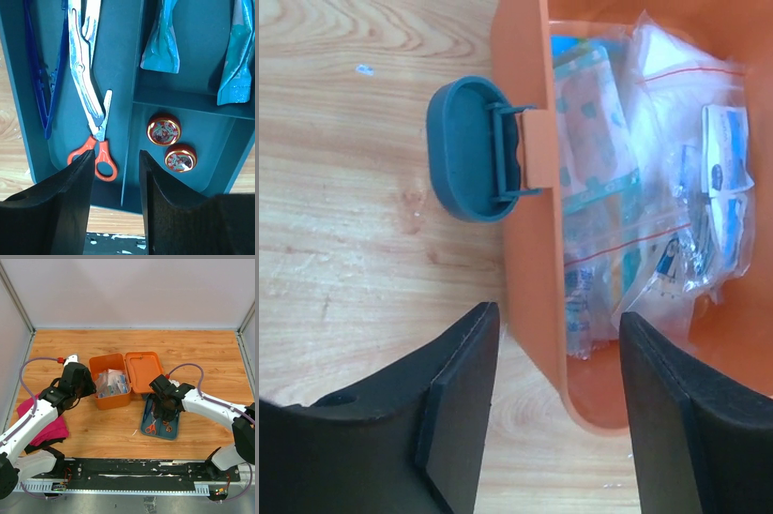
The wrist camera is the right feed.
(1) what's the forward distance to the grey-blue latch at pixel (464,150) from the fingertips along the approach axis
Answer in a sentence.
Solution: The forward offset of the grey-blue latch at pixel (464,150) from the gripper's fingertips along the approach axis is 4.0 cm.
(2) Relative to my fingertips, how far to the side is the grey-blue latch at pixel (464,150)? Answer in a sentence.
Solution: With respect to the gripper tips, the lateral displacement of the grey-blue latch at pixel (464,150) is 3.1 cm left.
